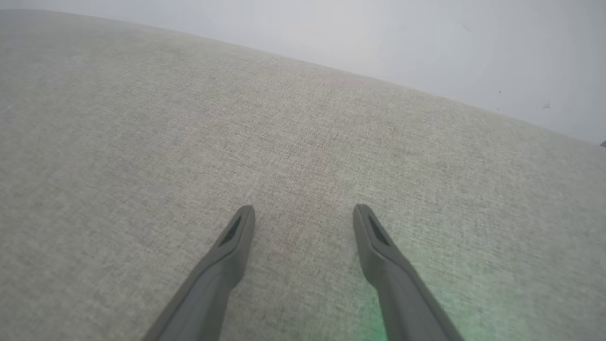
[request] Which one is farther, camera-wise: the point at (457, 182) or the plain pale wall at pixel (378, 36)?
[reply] The farther one is the plain pale wall at pixel (378, 36).
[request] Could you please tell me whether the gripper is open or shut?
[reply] Open
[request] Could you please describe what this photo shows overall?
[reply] Two dark grey gripper fingers reach in from the bottom edge over a plain, speckled greyish-beige surface. A smooth pale area runs along the top, and there is a faint green glow near the lower right. No object is held between the fingers.
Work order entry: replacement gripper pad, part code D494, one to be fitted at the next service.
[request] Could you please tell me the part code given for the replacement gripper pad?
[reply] The part code is D494.
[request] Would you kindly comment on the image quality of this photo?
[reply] The image looks somewhat soft and hazy, with low contrast.
